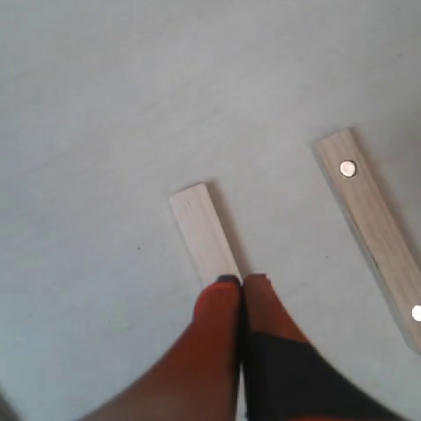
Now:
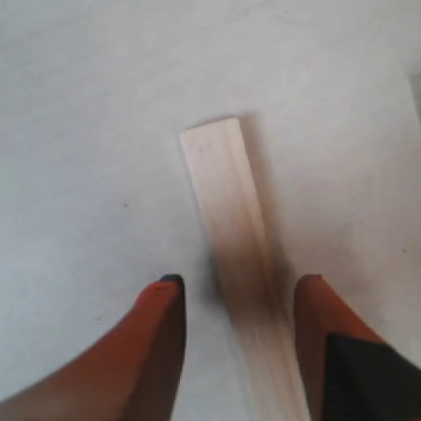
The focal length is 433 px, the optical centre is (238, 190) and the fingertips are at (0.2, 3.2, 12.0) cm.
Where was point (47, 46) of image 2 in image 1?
[76, 154]
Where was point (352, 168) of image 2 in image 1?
[282, 206]
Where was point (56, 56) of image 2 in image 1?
[83, 159]
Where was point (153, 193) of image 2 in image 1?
[155, 238]
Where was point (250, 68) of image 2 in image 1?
[208, 151]
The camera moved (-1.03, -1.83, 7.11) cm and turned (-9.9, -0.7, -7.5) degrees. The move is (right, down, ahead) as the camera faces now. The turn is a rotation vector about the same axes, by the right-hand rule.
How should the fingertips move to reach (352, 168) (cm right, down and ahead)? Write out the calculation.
In image 1: (282, 206)
Lens distortion: small
Without the rotation = (282, 206) rotated by (9.9, 0.7, 7.5) degrees = (290, 137)
Shift in x = 290 − 352 = -62 px
Pixels from centre = 290 − 238 = 52 px
Depth = (focal length × move right − pixels from centre × move ahead) ÷ shift = (433 × (-1.03) − 52 × 7.11) ÷ (-62) = (-445.99 − 369.72) ÷ (-62) = -815.71 ÷ (-62) = 13.2 cm
Right of the camera = (x − centre x) × depth ÷ focal length = (352 − 238) × 13.2 ÷ 433 = 3.5 cm
Down from the camera = (y − centre y) × depth ÷ focal length = (168 − 190) × 13.2 ÷ 433 = -0.7 cm
Offset = (right, down, depth) − fingertips = (3.5, -0.7, 13.2) − (0.2, 3.2, 12.0) = (3.3, -3.9, 1.2) cm
Is that point where the fingertips would close? no
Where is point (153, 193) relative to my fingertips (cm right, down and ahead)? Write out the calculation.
In image 1: (155, 238)
Lens distortion: small
Without the rotation = (155, 238) rotated by (9.9, 0.7, 7.5) degrees = (160, 152)
Shift in y = 152 − 193 = -41 px
Pixels from centre = 152 − 190 = -38 px
Depth = (focal length × move down − pixels from centre × move ahead) ÷ shift = (433 × (-1.83) − (-38) × 7.11) ÷ (-41) = (-792.39 − (-270.18)) ÷ (-41) = -522.21 ÷ (-41) = 12.7 cm
Right of the camera = (x − centre x) × depth ÷ focal length = (153 − 238) × 12.7 ÷ 433 = -2.5 cm
Down from the camera = (y − centre y) × depth ÷ focal length = (193 − 190) × 12.7 ÷ 433 = 0.1 cm
Offset = (right, down, depth) − fingertips = (-2.5, 0.1, 12.7) − (0.2, 3.2, 12.0) = (-2.7, -3.1, 0.7) cm
Is that point where the fingertips would close? no
